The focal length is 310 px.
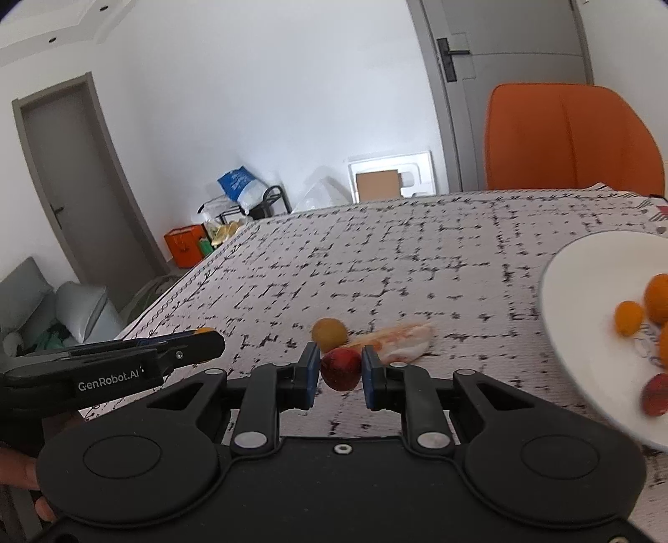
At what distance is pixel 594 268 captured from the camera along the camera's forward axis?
186mm

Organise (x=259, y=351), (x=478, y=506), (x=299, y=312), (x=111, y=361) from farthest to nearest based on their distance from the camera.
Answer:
(x=299, y=312) → (x=259, y=351) → (x=111, y=361) → (x=478, y=506)

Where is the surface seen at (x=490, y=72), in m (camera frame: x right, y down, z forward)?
(0.706, -0.974, 1.138)

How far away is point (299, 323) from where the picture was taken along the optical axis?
268mm

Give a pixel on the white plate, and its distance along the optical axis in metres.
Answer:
(585, 284), 0.183 metres

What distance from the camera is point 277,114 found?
5.370ft

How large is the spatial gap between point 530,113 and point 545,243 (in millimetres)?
438

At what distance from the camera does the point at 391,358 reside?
0.650 feet

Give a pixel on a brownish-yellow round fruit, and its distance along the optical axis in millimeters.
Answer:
[330, 330], 230 millimeters

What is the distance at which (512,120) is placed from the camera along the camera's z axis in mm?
510

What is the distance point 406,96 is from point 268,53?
83.7cm

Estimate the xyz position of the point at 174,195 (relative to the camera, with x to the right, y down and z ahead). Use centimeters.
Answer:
(-138.1, -65.9, 221.8)

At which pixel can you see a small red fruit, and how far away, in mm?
[340,368], 120 mm

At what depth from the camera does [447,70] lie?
121.1 centimetres

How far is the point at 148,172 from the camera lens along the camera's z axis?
7.084 ft

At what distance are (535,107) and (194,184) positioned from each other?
2.241 m

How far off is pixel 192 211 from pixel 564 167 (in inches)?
95.58

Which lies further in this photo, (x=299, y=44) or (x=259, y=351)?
(x=299, y=44)

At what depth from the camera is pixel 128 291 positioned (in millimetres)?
2181

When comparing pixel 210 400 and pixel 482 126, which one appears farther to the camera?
pixel 482 126
